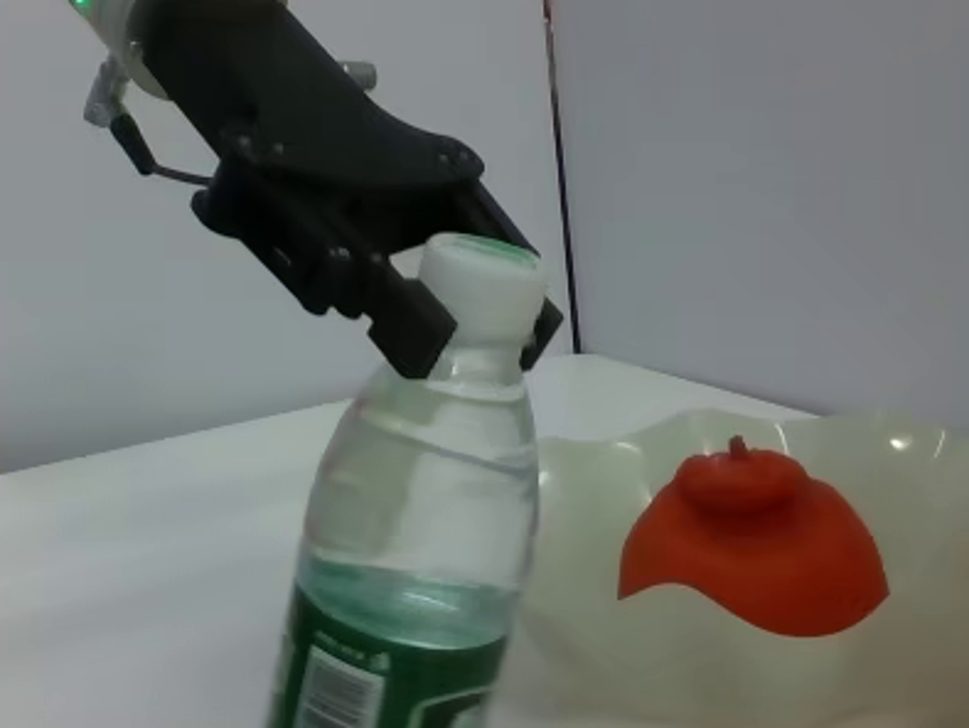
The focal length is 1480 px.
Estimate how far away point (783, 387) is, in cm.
84.7
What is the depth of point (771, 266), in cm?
83.6
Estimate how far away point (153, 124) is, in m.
0.920
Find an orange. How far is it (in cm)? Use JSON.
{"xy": [753, 544], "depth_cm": 50.3}
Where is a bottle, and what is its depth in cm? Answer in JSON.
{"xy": [411, 660], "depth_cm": 37.4}
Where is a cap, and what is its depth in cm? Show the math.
Position in the image: (483, 271)
Edge pixels: (418, 270), (537, 318)
Size in pixels = sqrt((537 - 418)**2 + (318 - 270)**2) = 128 px
Physical size ~ 3.3 cm
Distance from the camera = focal length * physical size / size in pixels = 1480 * 3.3 / 128 = 38.2 cm
